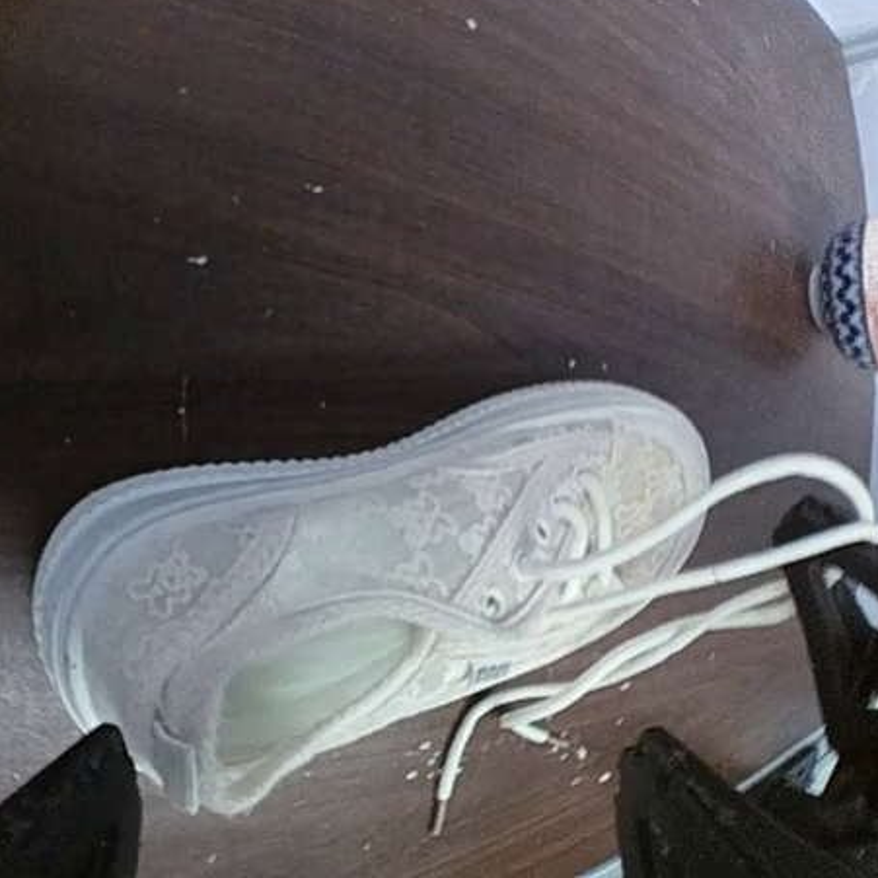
How far would my fingertips travel in a straight line to get to the patterned bowl near (855,283) in millimeters?

429mm from the fingertips.

How far would my fingertips travel in a straight line to get to the shoe near (250,614) in millimeters?

45mm from the fingertips.

